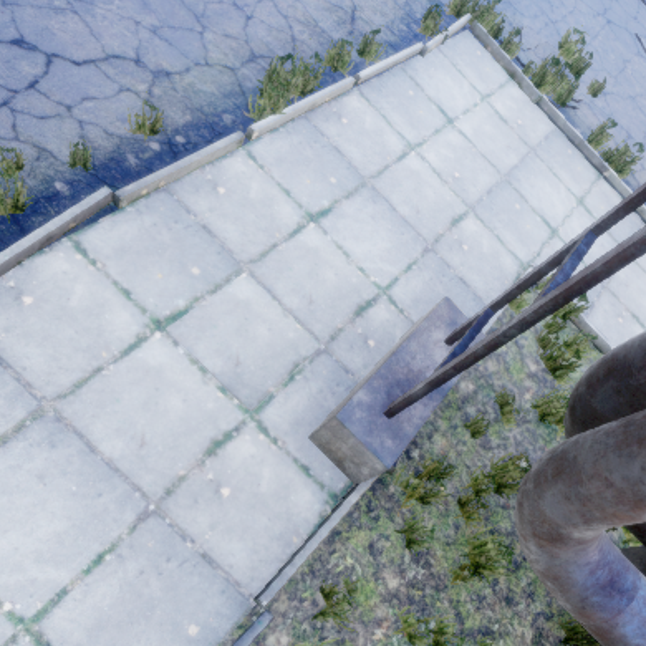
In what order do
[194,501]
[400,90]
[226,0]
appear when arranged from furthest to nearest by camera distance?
[400,90]
[226,0]
[194,501]

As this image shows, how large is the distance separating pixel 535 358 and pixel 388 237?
2154 mm

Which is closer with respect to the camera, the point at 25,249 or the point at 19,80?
the point at 25,249

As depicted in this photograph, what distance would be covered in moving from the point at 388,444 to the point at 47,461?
2.37 m

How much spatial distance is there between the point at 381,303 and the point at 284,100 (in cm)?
225

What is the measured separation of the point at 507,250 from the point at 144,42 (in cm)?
449

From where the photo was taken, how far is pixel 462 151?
23.4 feet

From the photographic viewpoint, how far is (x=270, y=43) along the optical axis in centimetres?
653

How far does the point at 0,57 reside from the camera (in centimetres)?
499

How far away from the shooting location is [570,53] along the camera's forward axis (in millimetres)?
9203

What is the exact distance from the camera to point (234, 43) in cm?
628

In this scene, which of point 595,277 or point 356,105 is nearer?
point 595,277

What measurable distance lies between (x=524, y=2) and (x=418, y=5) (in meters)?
2.83

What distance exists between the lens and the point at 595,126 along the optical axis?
899 cm

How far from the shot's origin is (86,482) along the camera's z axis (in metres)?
3.59

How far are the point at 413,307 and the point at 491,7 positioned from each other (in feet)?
19.1

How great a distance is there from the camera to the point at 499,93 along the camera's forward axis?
8162 mm

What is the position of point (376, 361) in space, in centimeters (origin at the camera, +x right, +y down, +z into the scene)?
(52, 40, 501)

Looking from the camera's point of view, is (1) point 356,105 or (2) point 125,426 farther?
(1) point 356,105

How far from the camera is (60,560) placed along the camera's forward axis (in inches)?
130

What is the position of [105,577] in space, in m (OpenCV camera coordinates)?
(-1.41, 1.67, 3.34)

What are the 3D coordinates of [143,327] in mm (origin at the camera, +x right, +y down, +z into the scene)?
(-1397, 66, 4291)

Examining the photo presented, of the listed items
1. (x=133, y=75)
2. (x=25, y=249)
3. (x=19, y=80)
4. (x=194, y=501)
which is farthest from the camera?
(x=133, y=75)
